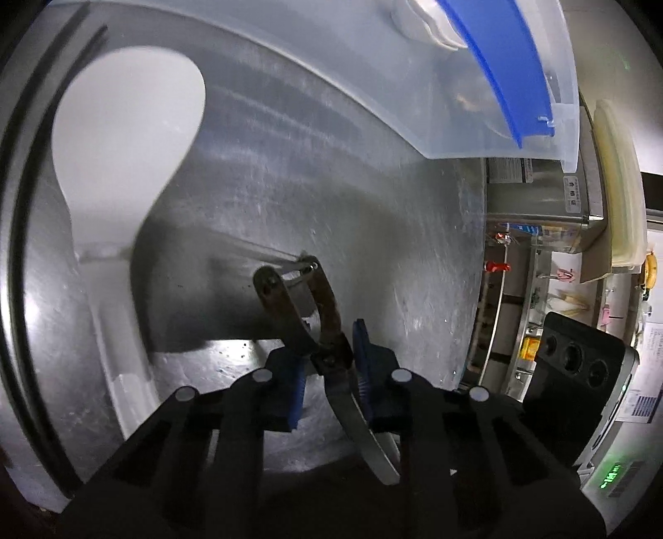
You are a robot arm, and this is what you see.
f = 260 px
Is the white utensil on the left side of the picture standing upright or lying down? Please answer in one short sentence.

The white utensil is lying down.

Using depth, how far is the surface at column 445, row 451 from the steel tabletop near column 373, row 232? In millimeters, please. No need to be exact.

162 millimetres

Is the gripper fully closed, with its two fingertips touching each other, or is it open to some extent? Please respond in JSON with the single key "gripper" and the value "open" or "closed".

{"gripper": "open"}

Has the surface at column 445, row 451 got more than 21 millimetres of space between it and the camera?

yes

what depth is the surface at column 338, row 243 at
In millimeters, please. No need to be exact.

170 millimetres

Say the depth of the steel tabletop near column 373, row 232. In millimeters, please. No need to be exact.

191 millimetres

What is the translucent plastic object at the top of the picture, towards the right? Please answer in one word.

Container

